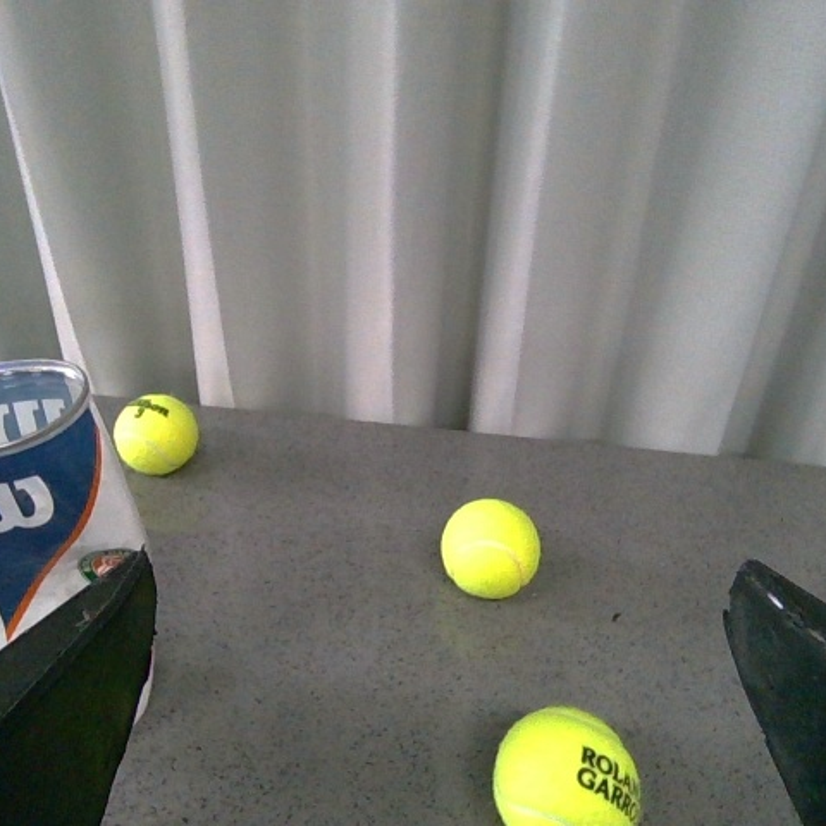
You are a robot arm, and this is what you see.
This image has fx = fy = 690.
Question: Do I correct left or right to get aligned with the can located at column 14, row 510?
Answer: Left.

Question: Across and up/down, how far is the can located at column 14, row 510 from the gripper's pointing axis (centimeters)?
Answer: 15.2cm to the left, 9.7cm down.

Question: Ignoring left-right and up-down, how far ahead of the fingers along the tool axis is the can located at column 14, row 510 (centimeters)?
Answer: 14.2cm.

